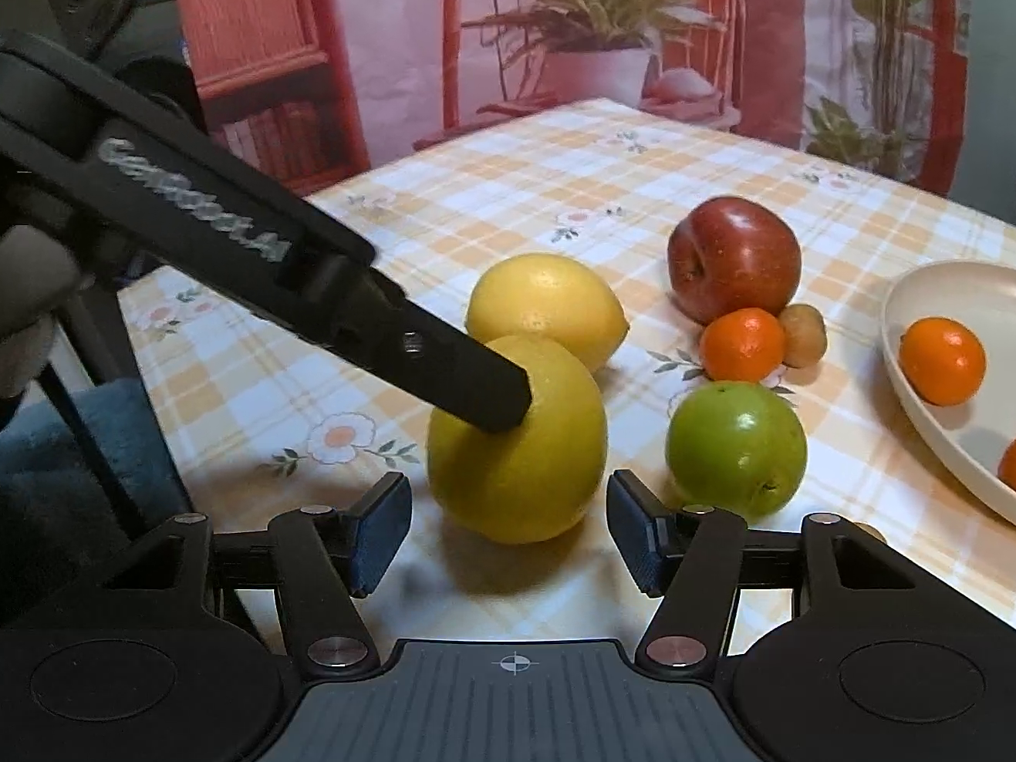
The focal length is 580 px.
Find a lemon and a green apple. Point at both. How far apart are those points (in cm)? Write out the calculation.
Lemon: pixel (524, 485), depth: about 14.6 cm
Green apple: pixel (737, 447), depth: about 15.3 cm
Difference across the image: about 6.2 cm
Depth difference = 15.3 - 14.6 = 0.7 cm
Straight-line distance = sqrt(difference across the image^2 + depth difference^2) = sqrt(6.2^2 + 0.7^2) = 6.2 cm
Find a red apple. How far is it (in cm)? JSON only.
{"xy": [734, 256], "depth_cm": 22.4}
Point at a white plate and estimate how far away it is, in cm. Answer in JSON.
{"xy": [982, 305], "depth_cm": 23.1}
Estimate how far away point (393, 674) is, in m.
0.05
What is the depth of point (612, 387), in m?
0.24
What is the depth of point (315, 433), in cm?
23.4
